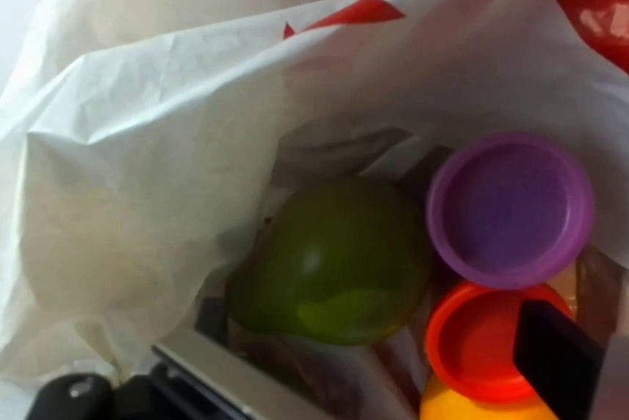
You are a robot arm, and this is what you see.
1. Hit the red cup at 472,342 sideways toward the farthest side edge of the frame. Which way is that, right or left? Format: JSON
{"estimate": "left"}
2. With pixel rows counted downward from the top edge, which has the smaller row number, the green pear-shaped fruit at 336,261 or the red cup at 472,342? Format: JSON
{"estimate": "the green pear-shaped fruit"}
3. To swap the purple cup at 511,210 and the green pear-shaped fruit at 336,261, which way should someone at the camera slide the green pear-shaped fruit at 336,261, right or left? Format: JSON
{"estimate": "right"}
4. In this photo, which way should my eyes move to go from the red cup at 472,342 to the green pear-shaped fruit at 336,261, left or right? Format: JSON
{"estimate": "left"}
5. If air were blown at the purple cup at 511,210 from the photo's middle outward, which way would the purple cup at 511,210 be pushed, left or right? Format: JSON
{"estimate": "right"}
